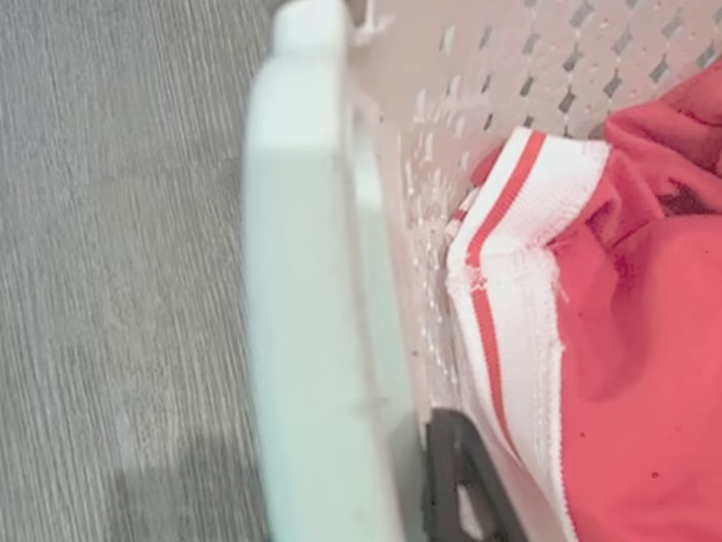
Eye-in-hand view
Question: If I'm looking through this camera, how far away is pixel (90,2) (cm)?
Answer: 40.7

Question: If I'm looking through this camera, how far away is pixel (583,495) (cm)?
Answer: 15.0

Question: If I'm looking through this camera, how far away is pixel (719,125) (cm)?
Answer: 18.1

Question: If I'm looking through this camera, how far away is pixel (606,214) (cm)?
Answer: 17.9

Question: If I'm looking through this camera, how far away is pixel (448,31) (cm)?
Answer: 13.2

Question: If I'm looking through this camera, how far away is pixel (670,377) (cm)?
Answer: 15.5

